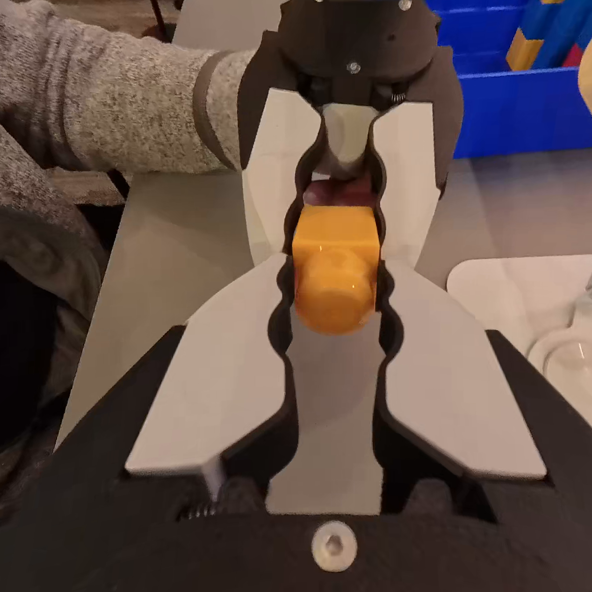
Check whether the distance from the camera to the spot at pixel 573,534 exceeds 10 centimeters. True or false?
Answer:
false
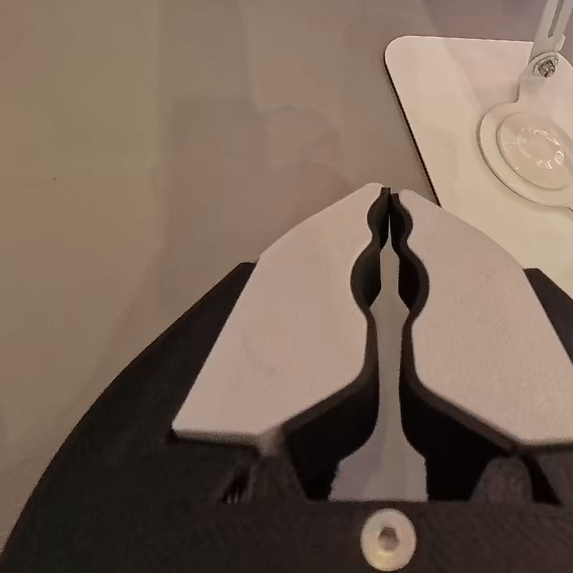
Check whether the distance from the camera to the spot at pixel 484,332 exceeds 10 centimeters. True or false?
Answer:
false
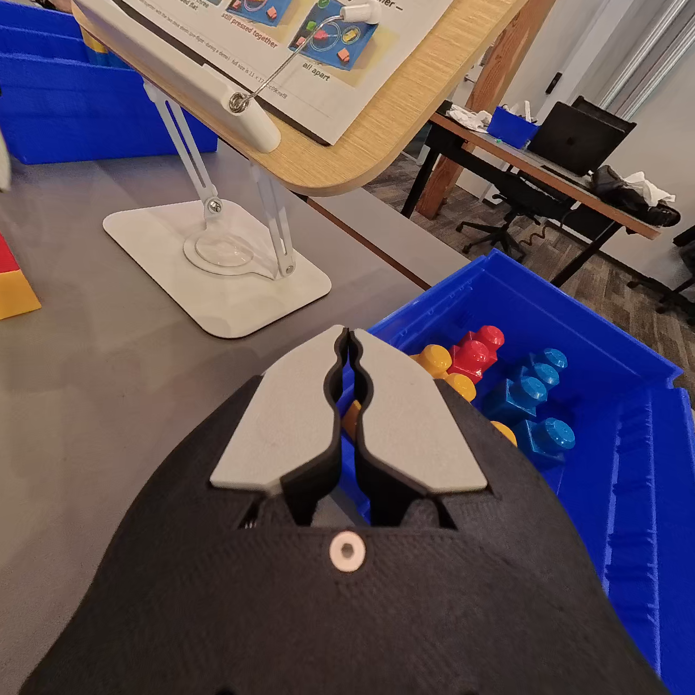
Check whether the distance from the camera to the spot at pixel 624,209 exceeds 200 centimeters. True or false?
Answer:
false
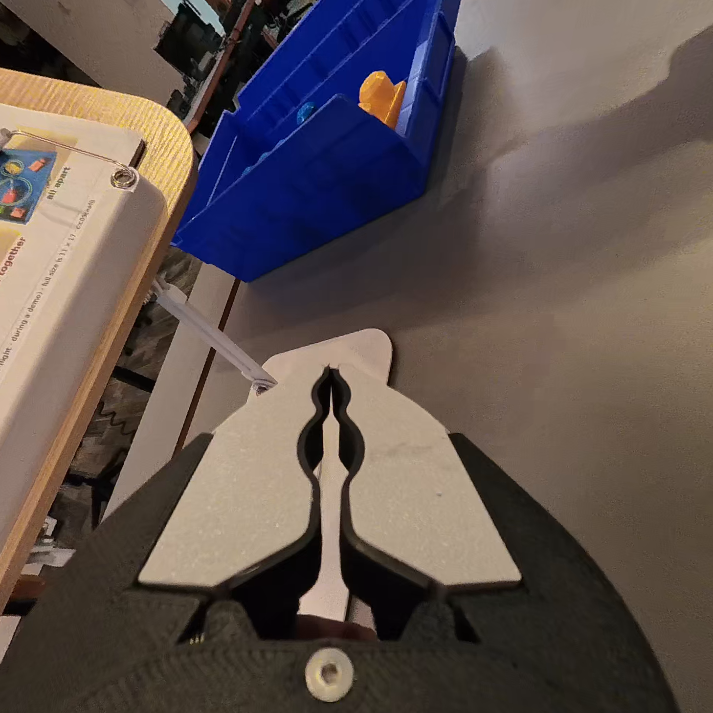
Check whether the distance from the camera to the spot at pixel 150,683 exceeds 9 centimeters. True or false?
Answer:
false
